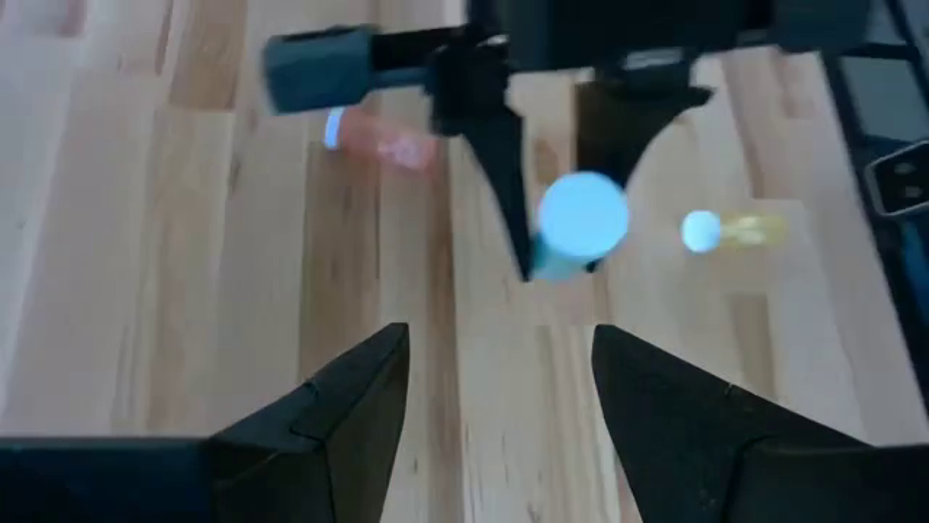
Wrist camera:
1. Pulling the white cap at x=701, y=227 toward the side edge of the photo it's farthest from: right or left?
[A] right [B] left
[B]
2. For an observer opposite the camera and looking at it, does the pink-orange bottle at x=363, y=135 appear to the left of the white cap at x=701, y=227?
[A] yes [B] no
[B]
